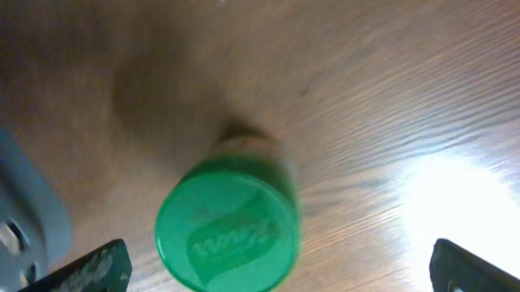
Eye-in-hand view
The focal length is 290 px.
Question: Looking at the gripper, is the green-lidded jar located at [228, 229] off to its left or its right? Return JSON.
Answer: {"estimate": "left"}

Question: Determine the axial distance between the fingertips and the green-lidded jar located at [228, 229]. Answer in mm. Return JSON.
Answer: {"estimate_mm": 28}

